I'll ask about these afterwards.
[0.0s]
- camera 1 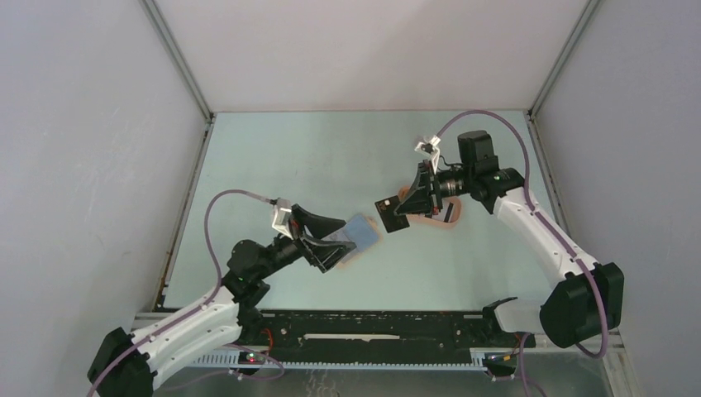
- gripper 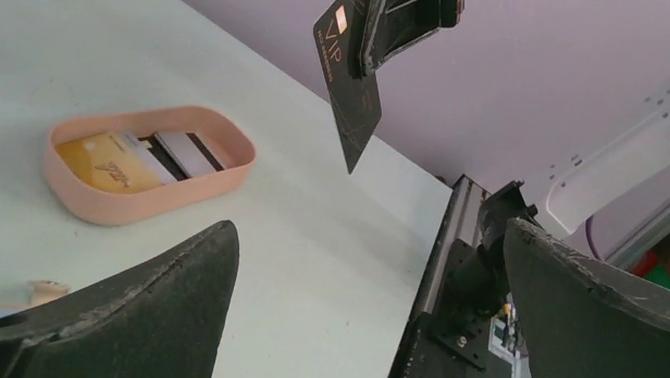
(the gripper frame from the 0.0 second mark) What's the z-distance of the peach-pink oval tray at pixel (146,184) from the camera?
Approximately 42.9cm
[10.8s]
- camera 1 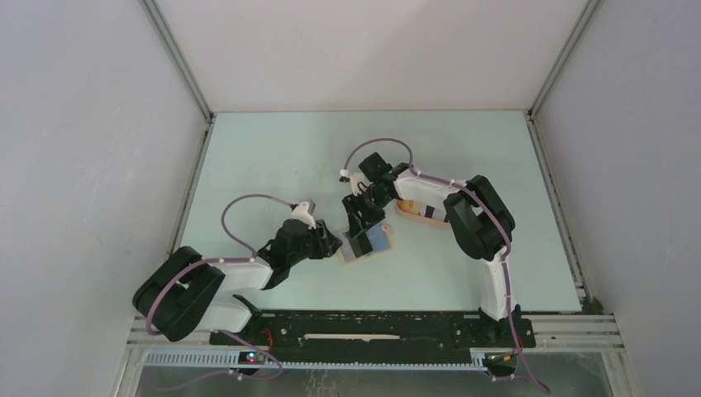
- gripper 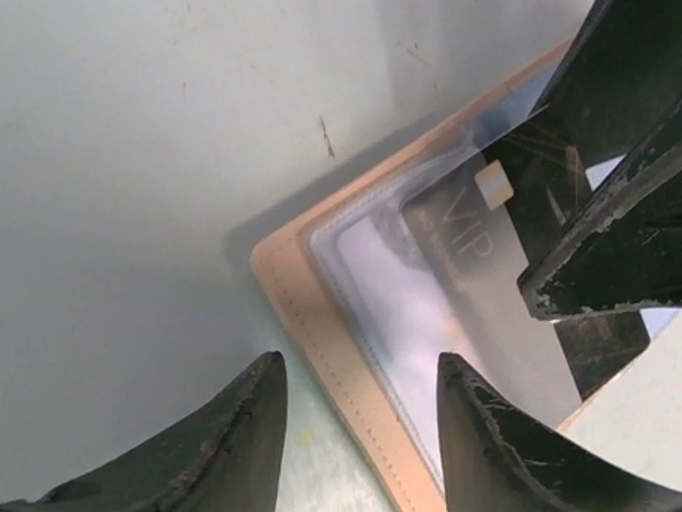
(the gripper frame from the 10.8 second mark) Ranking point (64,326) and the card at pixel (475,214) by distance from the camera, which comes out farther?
The card at pixel (475,214)
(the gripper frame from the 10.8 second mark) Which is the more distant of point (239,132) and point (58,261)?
Point (239,132)
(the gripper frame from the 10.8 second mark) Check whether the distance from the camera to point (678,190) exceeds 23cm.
No
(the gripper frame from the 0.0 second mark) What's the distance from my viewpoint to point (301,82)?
Approximately 86.1cm
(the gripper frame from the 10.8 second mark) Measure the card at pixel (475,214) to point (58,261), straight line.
Approximately 10.3cm
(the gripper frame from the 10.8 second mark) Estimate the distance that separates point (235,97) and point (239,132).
Approximately 0.8cm
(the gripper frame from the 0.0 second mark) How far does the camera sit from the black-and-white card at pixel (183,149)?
Approximately 50.0cm
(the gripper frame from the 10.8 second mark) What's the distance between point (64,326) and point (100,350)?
Approximately 0.9cm
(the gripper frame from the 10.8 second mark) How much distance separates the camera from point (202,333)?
Approximately 14.5cm
